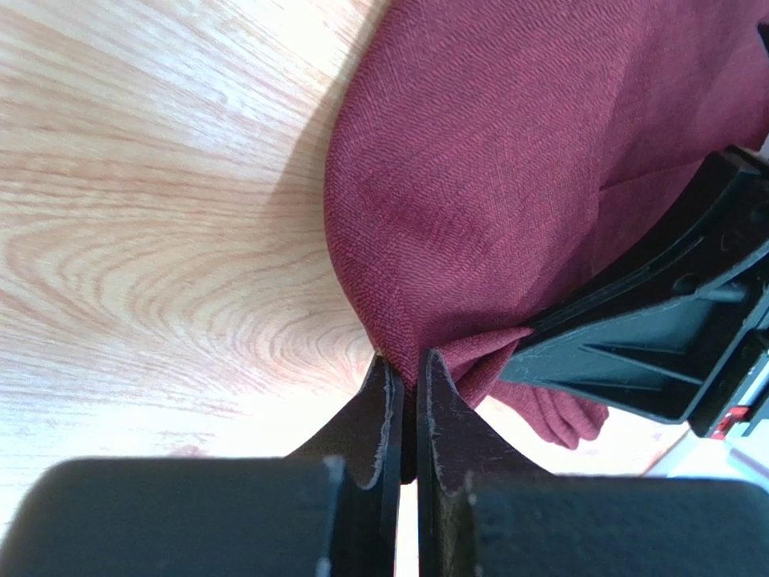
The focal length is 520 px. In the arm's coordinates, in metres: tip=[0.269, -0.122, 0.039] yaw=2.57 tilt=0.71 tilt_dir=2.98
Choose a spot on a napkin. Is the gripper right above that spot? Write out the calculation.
Napkin: at (496, 181)
Where the gripper would land: (349, 305)
Offset right in the image: about 0.056 m
Offset up in the image: about 0.031 m
Image right, in the arm's axes = (cos(yaw), sin(yaw)) = (cos(2.57), sin(2.57)) = (-0.841, 0.541)
Image up, in the arm's axes = (-sin(yaw), cos(yaw)) = (-0.541, -0.841)
Move = offset right * image right + offset up * image up = 0.056 * (-0.841, 0.541) + 0.031 * (-0.541, -0.841) = (-0.064, 0.004) m
Target = tip + move = (0.269, -0.122) + (-0.064, 0.004) = (0.205, -0.118) m
Length of the move = sqrt((-0.064)^2 + 0.004^2) = 0.064 m
Lined up (within 0.02 m)? 0.064 >= 0.02, so no
